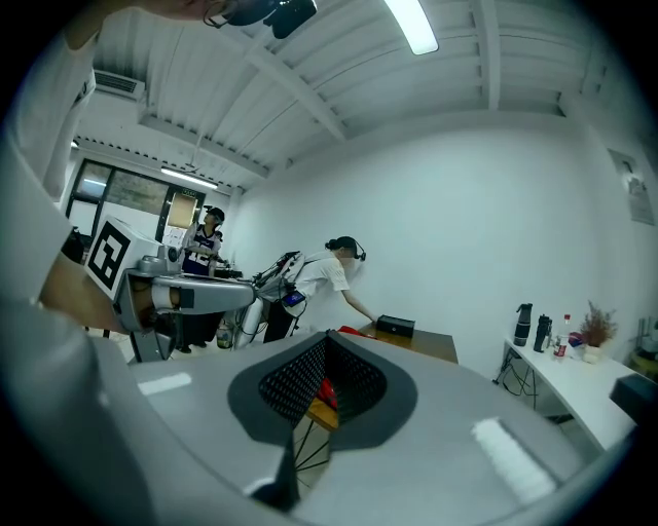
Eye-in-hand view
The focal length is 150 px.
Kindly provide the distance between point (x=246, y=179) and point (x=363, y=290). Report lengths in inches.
about 145.7in
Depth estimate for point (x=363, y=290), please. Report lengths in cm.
about 129.4cm
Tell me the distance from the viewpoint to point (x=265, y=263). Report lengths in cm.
about 228.8cm
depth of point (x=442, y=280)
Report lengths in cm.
about 94.3cm
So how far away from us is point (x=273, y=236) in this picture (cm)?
about 225.5cm
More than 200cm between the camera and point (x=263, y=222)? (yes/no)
yes
